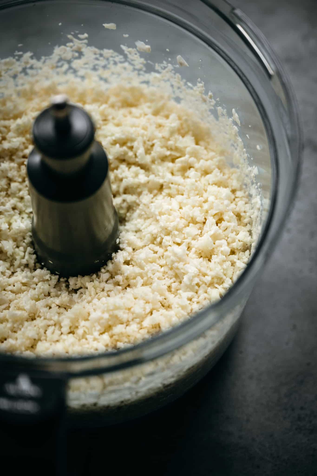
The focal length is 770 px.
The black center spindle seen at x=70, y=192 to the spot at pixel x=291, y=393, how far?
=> 232 mm
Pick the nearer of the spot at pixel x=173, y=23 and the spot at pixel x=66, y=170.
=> the spot at pixel x=66, y=170
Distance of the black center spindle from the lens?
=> 447 mm
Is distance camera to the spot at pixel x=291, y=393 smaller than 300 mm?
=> no
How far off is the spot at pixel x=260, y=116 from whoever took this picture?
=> 494 mm
